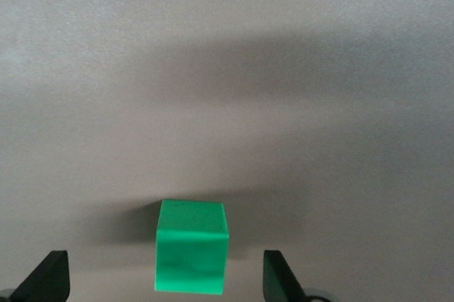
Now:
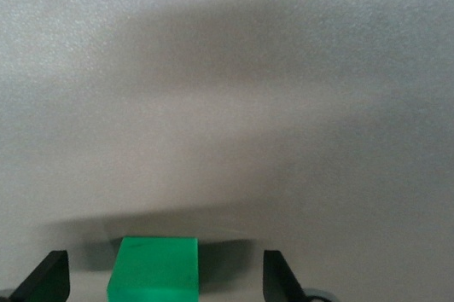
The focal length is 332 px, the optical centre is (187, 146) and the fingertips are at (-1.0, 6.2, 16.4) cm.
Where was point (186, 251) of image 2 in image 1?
[215, 211]
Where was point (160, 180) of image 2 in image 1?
[186, 169]
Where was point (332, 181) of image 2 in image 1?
[344, 174]
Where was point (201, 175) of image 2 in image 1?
[225, 165]
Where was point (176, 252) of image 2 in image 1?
[207, 212]
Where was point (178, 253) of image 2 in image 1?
[209, 212]
